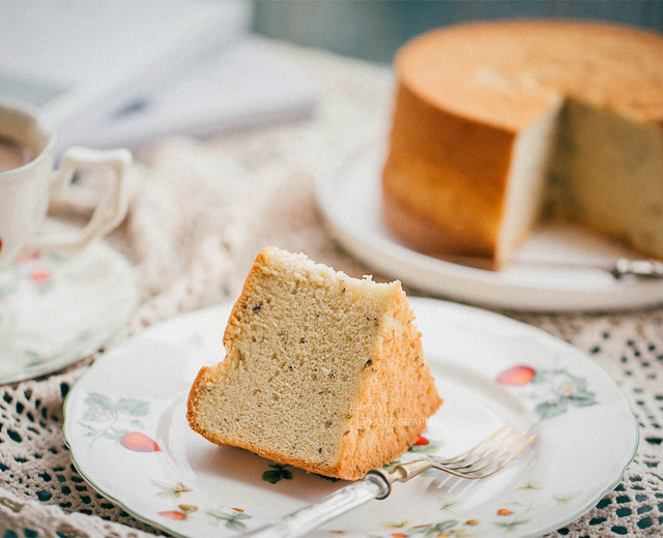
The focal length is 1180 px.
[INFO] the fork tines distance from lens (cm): 41.7
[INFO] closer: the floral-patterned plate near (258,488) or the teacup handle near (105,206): floral-patterned plate
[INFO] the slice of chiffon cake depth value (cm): 40.9
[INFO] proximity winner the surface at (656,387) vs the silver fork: silver fork
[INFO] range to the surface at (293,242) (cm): 61.3
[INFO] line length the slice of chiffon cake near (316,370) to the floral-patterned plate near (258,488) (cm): 4.5
